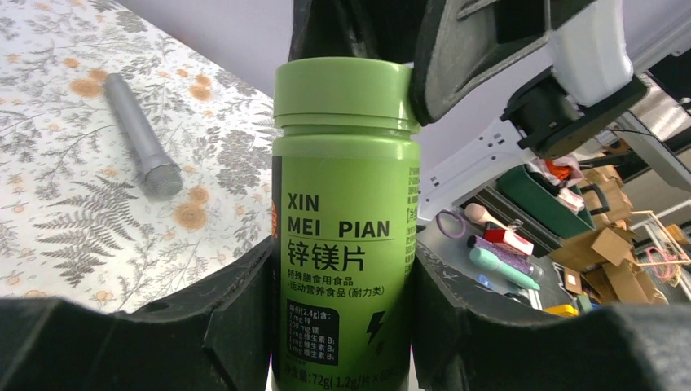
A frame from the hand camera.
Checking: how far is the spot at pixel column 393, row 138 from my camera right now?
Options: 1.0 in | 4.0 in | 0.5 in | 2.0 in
4.0 in
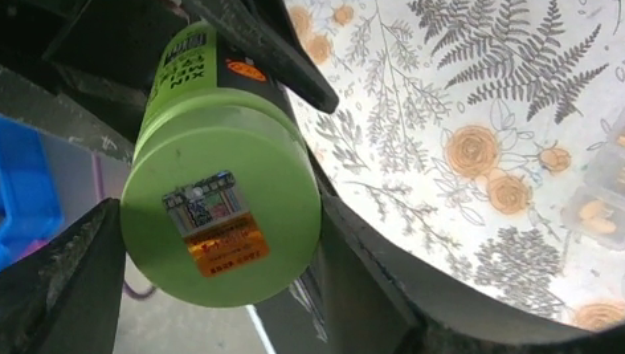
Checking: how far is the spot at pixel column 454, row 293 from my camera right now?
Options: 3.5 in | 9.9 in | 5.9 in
3.5 in
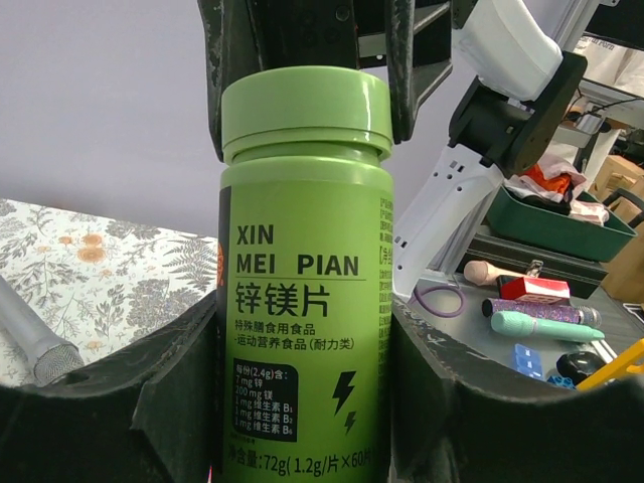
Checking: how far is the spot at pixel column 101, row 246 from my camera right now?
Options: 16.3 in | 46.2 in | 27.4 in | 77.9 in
27.4 in
